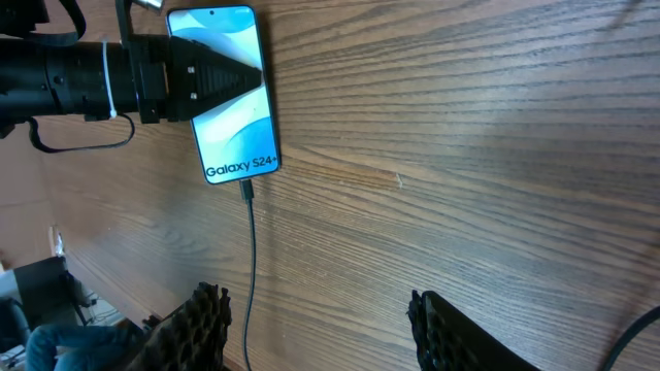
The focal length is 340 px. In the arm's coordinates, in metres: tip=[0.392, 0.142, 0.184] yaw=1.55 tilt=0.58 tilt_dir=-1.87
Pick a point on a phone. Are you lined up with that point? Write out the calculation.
Phone: pixel (234, 128)
Spot straight below the gripper: (465, 172)
Gap right in the picture ≈ -0.210 m
Gap up in the picture ≈ 0.022 m
Picture right, in the arm's axes = (cos(yaw), sin(yaw)) = (cos(1.55), sin(1.55)) = (0.021, 1.000)
Picture up, in the arm's axes = (-sin(yaw), cos(yaw)) = (-1.000, 0.021)
Move = gap right · picture right + gap up · picture up = -0.210 · (0.021, 1.000) + 0.022 · (-1.000, 0.021) = (-0.026, -0.210) m
Goal = tip + move = (0.392, 0.142) + (-0.026, -0.210) = (0.366, -0.068) m
Distance to move = √((-0.026)² + (-0.210)²) = 0.212 m
Lined up (within 0.02 m)? 0.212 ≥ 0.02, so no
